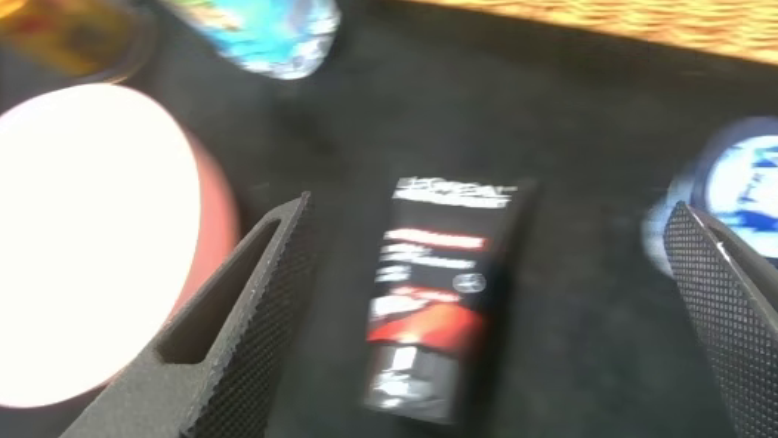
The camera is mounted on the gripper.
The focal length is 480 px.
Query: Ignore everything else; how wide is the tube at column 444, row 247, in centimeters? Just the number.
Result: 5.5
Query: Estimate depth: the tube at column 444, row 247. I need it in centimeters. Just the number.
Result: 23.5
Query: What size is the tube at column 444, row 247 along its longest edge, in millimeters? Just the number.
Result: 119
